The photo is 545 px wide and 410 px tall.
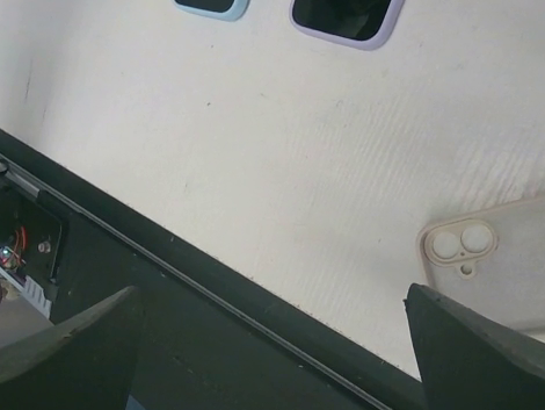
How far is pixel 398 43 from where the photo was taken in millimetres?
290

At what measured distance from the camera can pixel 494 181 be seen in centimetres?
25.7

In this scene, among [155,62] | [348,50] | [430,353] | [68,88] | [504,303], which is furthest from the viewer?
[68,88]

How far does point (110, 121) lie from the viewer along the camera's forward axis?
0.44 metres

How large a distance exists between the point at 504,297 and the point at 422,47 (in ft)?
0.52

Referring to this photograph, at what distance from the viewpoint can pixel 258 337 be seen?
344 mm

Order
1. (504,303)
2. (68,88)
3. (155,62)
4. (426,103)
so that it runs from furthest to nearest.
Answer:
(68,88)
(155,62)
(426,103)
(504,303)

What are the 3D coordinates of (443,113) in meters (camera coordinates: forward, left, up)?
(0.274, -0.103, 0.055)

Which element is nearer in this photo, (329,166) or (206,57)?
(329,166)

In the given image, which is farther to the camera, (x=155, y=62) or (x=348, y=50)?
(x=155, y=62)

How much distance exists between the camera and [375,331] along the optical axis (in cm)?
29.5

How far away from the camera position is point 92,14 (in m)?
0.45

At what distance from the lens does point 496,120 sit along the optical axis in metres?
0.26

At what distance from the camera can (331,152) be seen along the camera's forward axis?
1.029 feet

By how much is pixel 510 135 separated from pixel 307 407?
0.22 metres

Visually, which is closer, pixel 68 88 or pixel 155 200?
pixel 155 200

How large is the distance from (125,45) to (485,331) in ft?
1.35

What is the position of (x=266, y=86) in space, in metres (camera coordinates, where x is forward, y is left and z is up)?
(0.343, 0.005, 0.087)

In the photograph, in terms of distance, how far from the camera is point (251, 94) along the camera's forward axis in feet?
1.15

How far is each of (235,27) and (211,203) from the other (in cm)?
13.7

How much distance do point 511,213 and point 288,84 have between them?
6.82 inches

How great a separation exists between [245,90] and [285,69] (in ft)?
0.12

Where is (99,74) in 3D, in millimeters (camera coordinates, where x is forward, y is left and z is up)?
(448, 167, 125)
